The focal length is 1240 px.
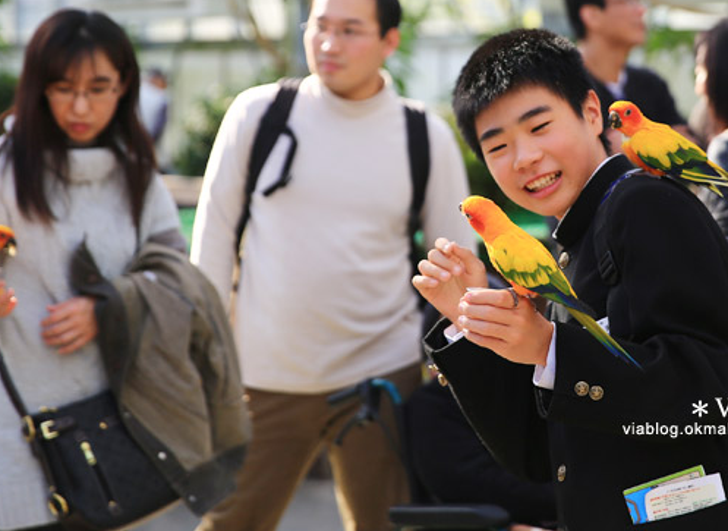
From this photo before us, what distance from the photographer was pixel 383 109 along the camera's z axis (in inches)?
143

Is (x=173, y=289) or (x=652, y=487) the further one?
(x=173, y=289)

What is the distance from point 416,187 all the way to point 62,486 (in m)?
1.37

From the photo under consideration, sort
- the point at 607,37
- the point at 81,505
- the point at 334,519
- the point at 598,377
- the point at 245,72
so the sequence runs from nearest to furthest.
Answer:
1. the point at 598,377
2. the point at 81,505
3. the point at 607,37
4. the point at 334,519
5. the point at 245,72

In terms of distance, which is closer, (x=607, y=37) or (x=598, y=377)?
(x=598, y=377)

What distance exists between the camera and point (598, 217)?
1816 mm

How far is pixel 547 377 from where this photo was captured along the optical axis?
1.68 metres

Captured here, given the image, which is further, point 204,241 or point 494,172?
point 204,241

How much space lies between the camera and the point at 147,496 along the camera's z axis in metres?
2.85

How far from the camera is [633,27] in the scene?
4.21m

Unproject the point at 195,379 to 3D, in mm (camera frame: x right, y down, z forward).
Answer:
(-408, 275, 2992)

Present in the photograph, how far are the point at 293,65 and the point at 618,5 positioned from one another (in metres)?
7.13

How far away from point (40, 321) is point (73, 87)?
56 centimetres

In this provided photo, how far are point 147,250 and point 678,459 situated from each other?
1.59m

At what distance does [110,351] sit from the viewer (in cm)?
289

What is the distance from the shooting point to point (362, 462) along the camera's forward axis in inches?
140

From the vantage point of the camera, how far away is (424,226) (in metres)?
3.67

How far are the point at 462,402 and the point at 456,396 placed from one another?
0.01 metres

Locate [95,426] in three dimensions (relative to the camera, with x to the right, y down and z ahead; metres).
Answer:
(-0.62, 0.37, 2.84)

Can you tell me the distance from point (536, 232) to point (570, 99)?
413 centimetres

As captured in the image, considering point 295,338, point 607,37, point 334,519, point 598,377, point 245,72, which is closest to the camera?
point 598,377

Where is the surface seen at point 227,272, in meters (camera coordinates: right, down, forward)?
(-0.40, 0.02, 3.58)

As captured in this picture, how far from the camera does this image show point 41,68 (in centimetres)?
287
